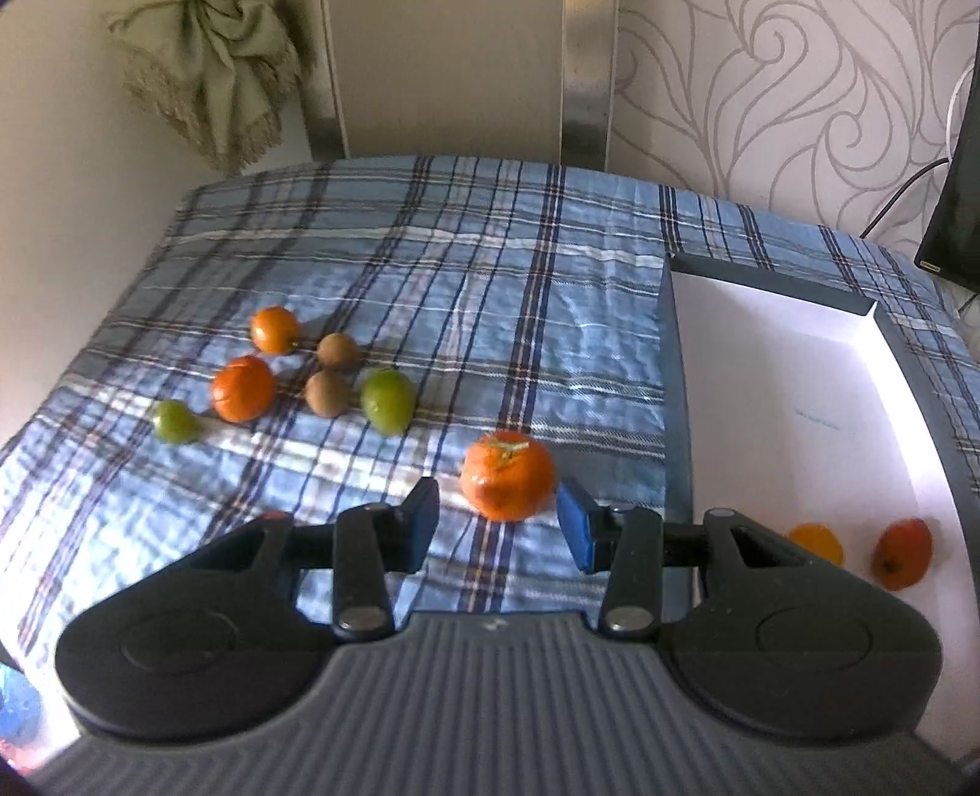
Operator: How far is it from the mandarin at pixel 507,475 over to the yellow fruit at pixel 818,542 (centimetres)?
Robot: 13.2 cm.
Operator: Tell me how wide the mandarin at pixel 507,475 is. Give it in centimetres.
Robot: 4.0 cm.
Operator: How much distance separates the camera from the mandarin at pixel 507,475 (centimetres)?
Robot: 17.7 cm.
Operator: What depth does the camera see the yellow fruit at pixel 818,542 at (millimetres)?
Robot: 138 mm.
